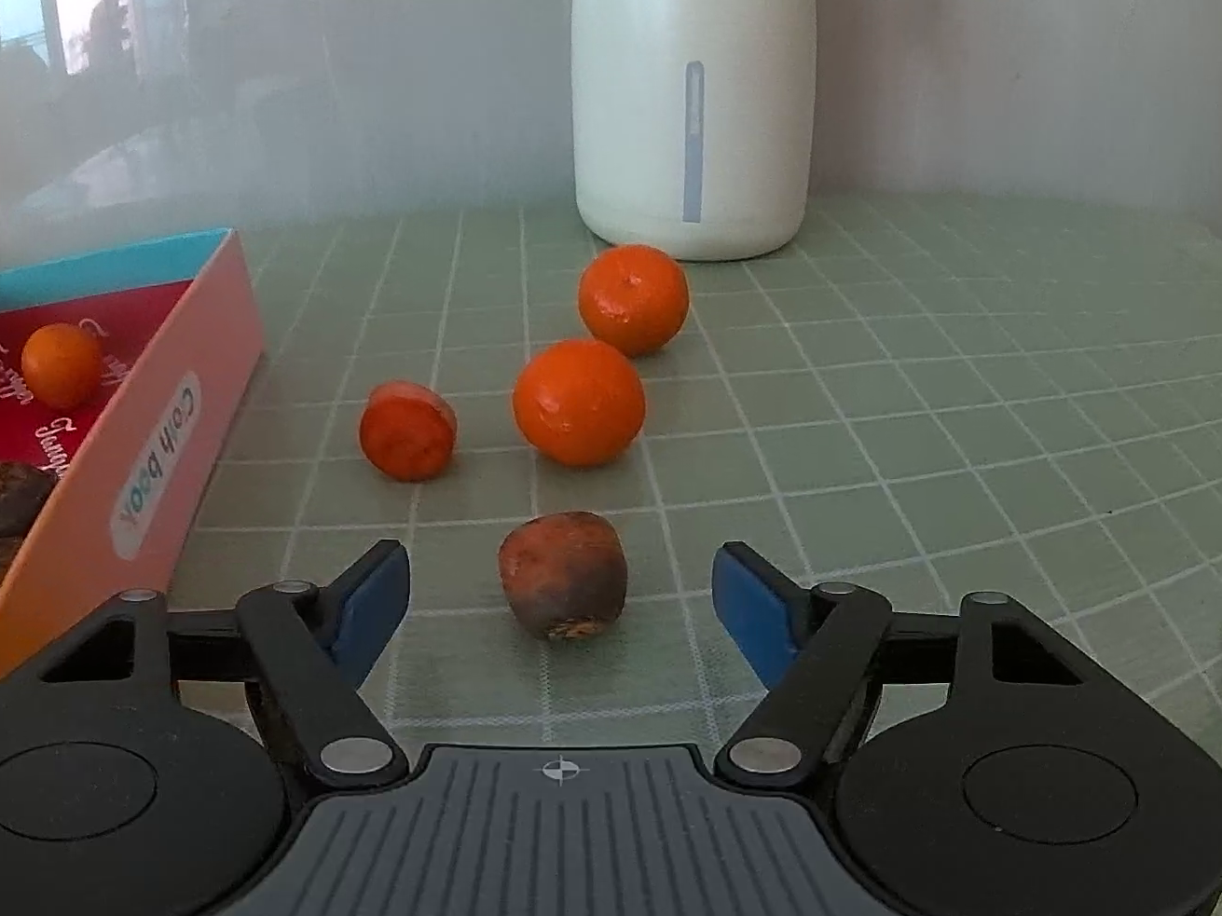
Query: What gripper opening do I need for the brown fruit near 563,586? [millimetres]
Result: About 29 millimetres, judging by the image.
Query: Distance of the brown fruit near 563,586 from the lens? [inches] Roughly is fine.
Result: 6 inches, roughly.
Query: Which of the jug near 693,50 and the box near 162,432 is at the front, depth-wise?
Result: The closer one is the box.
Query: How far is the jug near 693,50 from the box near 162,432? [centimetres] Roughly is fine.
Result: Around 26 centimetres, point to point.
